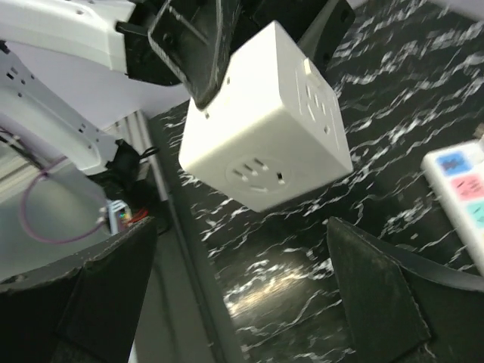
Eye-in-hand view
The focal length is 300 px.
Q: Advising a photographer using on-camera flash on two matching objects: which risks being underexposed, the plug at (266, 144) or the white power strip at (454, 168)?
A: The white power strip
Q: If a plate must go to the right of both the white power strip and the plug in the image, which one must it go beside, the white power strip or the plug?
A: The white power strip
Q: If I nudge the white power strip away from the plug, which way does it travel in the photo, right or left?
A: Right
